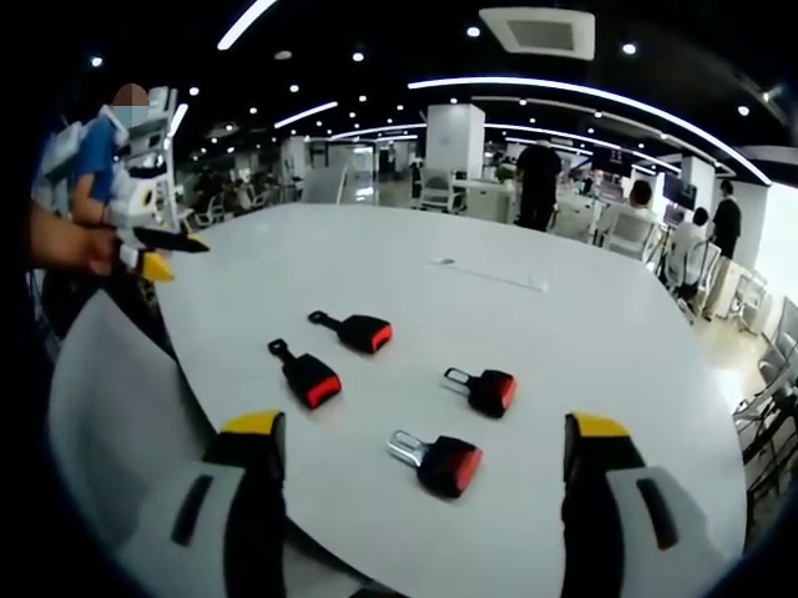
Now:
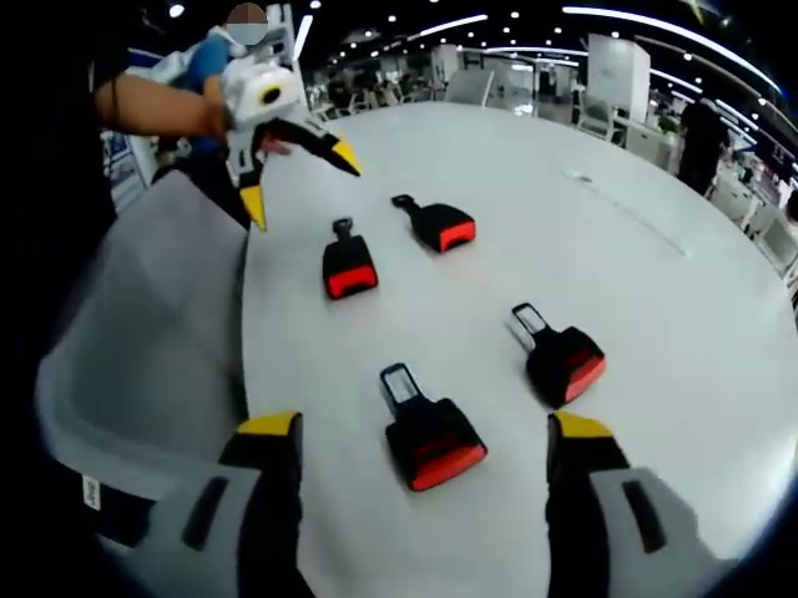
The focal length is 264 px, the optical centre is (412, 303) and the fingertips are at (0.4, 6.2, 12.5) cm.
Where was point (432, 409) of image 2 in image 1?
[437, 444]
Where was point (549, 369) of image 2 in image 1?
[487, 398]
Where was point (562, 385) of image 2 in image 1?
[500, 403]
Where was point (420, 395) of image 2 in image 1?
[421, 442]
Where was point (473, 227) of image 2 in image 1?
[390, 328]
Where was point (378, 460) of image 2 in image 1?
[417, 494]
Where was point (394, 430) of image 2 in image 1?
[421, 467]
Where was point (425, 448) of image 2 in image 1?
[446, 468]
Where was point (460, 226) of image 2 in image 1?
[382, 330]
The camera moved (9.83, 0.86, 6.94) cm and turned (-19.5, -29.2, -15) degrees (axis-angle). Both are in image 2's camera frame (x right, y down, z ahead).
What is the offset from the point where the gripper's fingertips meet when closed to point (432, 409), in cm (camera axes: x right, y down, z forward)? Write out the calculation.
Same point in image 1: (437, 444)
Lens distortion: small
With the camera's turn undone = (437, 444) rotated by (19.5, 29.2, 15) degrees = (549, 375)
Parallax in x = 549 - 432 = 117 px
Pixels from centre = 549 - 412 = 137 px
Depth = (focal length * move right - pixels from centre * move ahead) / parallax = (264 * 9.83 - 137 * 6.94) / 117 = (2595.12 - 950.78) / 117 = 1644.34 / 117 = 14.1 cm
Right of the camera ≈ 1.1 cm
Down from the camera ≈ 6.0 cm
From the fingertips = (right, down, depth) - fingertips = (1.1, 6.0, 14.1) - (0.4, 6.2, 12.5) = (0.7, -0.2, 1.6) cm
Between the fingers? no
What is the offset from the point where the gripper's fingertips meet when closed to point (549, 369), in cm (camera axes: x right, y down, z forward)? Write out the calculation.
Same point in image 1: (487, 398)
Lens distortion: too large to triangulate
Depth ≈ 15.7 cm
Right of the camera ≈ 9.2 cm
Down from the camera ≈ 4.5 cm
From the fingertips = (right, down, depth) - fingertips = (9.2, 4.5, 15.7) - (0.4, 6.2, 12.5) = (8.8, -1.7, 3.2) cm
Between the fingers? no
